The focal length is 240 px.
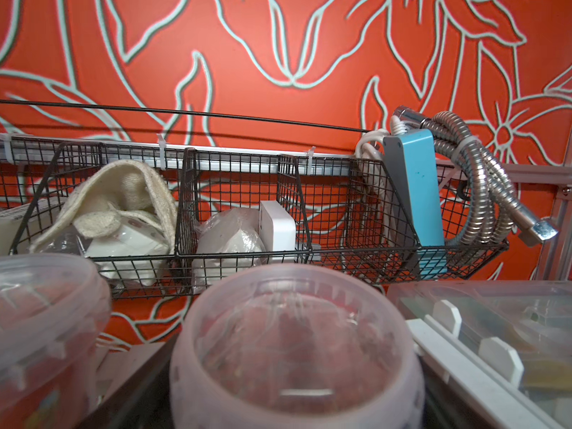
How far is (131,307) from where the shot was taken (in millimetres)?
368

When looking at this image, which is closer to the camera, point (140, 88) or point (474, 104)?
point (140, 88)

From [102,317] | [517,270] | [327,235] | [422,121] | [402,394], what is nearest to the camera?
[402,394]

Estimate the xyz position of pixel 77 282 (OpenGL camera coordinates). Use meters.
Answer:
(-0.073, -0.022, -0.084)

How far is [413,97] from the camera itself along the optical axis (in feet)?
1.270

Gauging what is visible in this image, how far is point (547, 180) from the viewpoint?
45.5 centimetres

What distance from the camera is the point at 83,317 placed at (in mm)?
74

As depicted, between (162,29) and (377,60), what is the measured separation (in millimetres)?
301

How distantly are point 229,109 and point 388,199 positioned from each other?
23.9cm

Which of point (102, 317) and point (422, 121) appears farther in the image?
point (422, 121)

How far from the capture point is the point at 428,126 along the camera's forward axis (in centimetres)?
27.0

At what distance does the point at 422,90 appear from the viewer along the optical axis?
38.8 cm

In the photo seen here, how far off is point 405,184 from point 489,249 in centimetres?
11.5

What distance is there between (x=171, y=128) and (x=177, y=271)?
0.199 metres

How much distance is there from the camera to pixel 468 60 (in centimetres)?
39.3

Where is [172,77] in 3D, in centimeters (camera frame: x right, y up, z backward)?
(-14.8, 16.7, -30.6)

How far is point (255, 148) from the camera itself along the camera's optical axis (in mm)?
350
